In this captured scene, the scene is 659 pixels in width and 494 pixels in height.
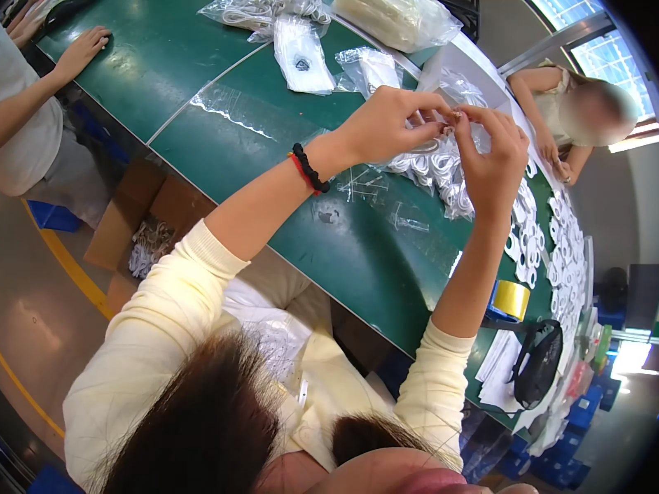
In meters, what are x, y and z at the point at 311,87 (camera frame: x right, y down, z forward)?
(-0.022, -0.246, 0.334)

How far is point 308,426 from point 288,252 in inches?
8.45

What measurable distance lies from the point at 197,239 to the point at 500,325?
0.59 m

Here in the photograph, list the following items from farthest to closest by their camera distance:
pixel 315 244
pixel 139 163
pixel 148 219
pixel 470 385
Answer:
pixel 148 219 > pixel 139 163 > pixel 470 385 > pixel 315 244

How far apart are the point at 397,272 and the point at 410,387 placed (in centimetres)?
17.1

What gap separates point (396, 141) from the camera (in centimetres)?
22.3

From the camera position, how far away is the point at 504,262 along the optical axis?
47.9 centimetres

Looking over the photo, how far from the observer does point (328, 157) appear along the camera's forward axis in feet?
0.76

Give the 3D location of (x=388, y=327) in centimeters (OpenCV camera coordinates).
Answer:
(9.2, 12.1, 36.7)

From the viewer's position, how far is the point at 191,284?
22.8 centimetres

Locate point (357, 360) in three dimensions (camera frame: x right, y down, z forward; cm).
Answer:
(15.3, 57.3, 119.2)

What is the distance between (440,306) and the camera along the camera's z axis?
328mm

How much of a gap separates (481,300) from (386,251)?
0.522ft

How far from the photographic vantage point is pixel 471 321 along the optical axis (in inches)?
11.43

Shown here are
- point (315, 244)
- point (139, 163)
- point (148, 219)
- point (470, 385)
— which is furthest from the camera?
point (148, 219)

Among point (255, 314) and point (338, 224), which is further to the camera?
point (255, 314)

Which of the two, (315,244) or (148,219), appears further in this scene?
(148,219)

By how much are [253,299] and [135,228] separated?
62.4cm

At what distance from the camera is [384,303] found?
0.37m

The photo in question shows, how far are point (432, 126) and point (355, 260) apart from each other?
0.674ft

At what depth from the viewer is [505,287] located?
0.37m

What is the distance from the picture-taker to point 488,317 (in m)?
0.43
